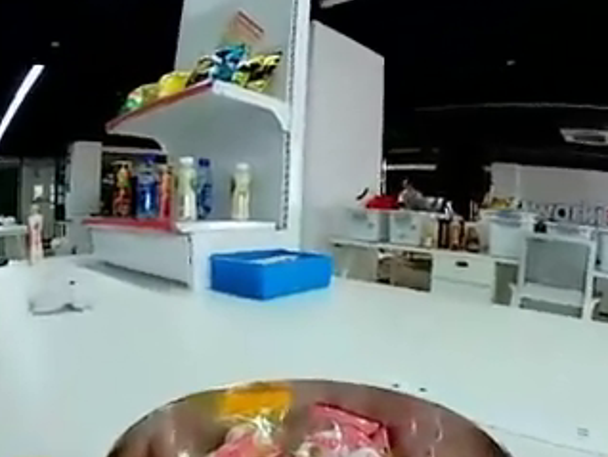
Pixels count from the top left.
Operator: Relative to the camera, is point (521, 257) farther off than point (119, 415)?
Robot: Yes
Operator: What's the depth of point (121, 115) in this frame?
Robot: 132 cm, roughly.
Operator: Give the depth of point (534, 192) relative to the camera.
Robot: It's 737 cm away.
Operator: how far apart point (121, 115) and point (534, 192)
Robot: 812 cm
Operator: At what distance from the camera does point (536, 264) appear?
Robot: Point (536, 264) sits about 196 cm away.
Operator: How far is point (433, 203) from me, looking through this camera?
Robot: Close to 265 cm.
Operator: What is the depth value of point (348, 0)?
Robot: It's about 301 cm away.
